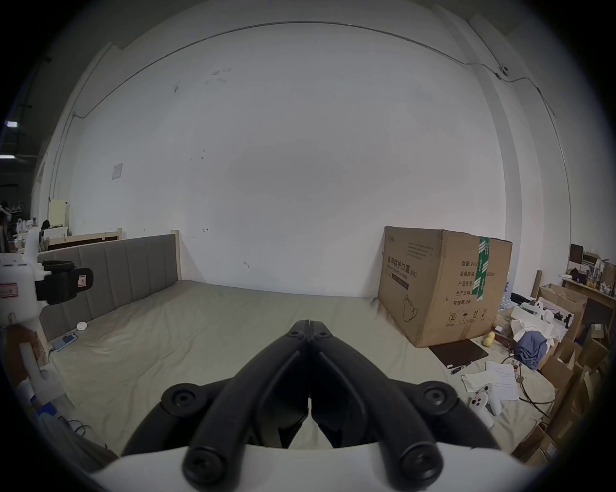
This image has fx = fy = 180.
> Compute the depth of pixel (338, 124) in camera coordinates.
1.08 meters
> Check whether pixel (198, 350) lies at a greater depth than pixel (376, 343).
no
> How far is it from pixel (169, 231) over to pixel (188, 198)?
0.33 meters
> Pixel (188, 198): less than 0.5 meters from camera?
no
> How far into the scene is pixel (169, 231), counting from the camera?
1.22 meters
